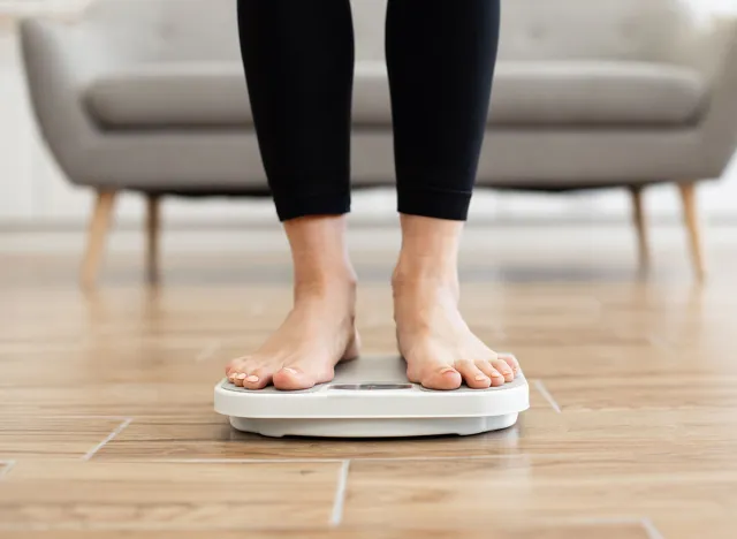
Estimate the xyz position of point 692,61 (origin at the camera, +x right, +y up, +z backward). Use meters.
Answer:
(0.82, 0.52, -2.23)

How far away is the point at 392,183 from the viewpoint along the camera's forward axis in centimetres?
202

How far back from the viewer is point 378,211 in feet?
12.3

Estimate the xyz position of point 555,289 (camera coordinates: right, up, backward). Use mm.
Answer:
(412, -44, -1948)

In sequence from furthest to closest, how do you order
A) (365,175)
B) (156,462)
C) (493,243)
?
(493,243) → (365,175) → (156,462)

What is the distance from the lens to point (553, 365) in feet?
3.41

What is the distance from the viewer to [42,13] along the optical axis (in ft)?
12.4

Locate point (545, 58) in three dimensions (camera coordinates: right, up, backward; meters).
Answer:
(0.52, 0.62, -2.60)

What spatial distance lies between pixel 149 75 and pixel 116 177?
0.81 feet

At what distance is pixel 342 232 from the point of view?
2.78 ft

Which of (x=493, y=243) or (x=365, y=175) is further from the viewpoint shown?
(x=493, y=243)

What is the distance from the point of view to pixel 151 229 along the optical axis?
245 cm

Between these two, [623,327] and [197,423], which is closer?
[197,423]

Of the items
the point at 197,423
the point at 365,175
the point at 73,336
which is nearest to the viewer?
the point at 197,423

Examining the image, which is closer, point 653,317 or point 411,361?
point 411,361

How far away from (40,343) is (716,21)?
1776 millimetres

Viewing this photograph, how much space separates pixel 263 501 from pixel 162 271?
6.68ft

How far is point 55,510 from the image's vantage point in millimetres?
539

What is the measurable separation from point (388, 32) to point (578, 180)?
51.7 inches

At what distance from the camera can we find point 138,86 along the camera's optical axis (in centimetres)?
202

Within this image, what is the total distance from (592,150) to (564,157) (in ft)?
0.22

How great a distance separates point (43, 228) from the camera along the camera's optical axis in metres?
3.73

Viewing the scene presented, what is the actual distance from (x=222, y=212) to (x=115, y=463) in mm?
3188
